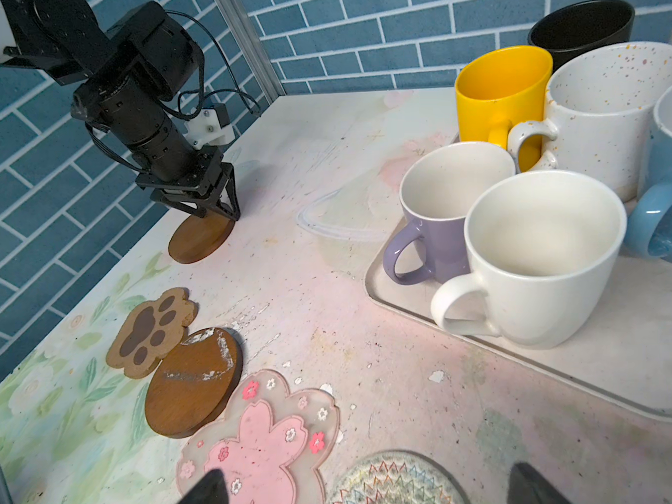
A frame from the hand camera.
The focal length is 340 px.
How far would my fingertips travel in a straight line to get to the tray located at <652, 352>? Tell me briefly.
Answer:
Distance from the claw tips to the tray located at <652, 352> is estimated at 24.0 cm.
Hey, is the yellow cup located at <500, 85> within 10 cm of your fingertips right now? Return a boolean.
Answer:
false
How far are the fingers' ends from the lavender mug located at <446, 180>? Tell me briefly.
Answer:
Right now, the lavender mug located at <446, 180> is 26.2 cm from the gripper tips.
